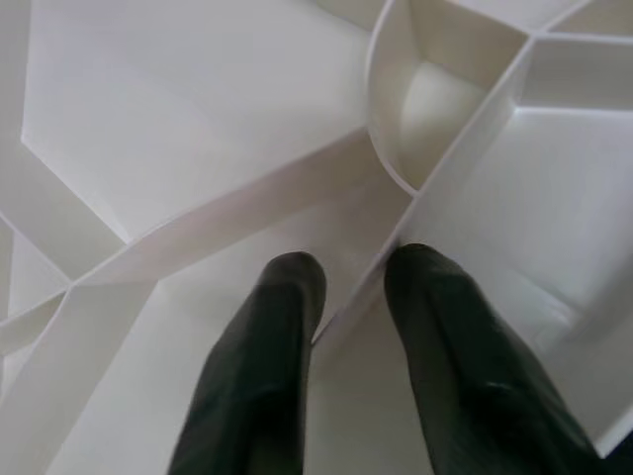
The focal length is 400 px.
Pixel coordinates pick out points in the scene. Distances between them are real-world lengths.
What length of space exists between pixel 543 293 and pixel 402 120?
0.199 feet

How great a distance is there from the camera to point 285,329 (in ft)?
0.220

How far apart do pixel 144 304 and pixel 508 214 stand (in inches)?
4.83

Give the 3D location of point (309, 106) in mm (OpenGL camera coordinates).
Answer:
(-4, 42, -127)

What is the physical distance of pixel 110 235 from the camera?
0.150 meters

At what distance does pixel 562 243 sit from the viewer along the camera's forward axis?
0.104 m

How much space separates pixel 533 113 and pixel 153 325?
137 millimetres

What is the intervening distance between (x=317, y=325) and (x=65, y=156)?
0.476 feet

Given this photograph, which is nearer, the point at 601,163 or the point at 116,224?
the point at 601,163

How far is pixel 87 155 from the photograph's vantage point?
163mm

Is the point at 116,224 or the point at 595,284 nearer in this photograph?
the point at 595,284

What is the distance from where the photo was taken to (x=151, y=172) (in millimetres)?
149

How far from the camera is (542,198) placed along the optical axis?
10.6 cm

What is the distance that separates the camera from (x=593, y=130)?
0.105 meters

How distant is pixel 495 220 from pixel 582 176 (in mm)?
24

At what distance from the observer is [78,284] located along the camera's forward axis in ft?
0.407

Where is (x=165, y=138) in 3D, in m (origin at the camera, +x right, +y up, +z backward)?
(-0.058, 0.037, -0.149)

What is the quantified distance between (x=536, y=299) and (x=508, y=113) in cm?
5.0

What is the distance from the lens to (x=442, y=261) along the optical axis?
83 millimetres

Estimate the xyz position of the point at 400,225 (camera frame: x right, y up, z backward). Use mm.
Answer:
(19, 3, -101)
